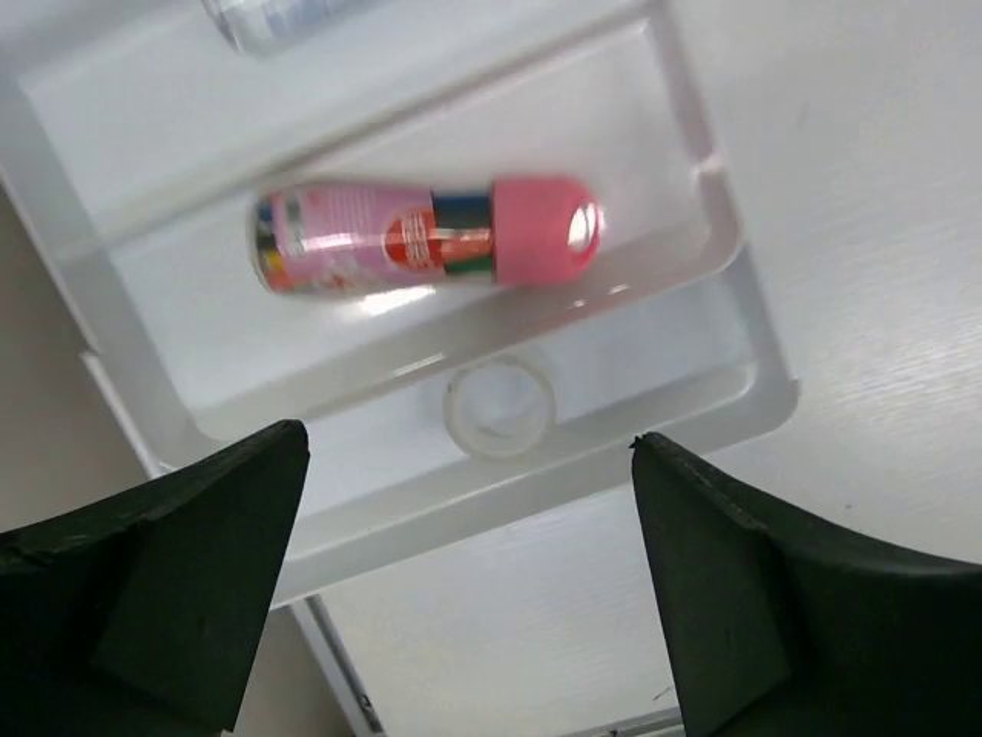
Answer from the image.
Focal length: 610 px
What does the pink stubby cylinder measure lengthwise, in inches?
5.4
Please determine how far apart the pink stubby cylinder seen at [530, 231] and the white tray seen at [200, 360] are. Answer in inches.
7.0
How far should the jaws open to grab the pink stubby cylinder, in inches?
1.4
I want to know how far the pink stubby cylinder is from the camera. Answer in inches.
9.0
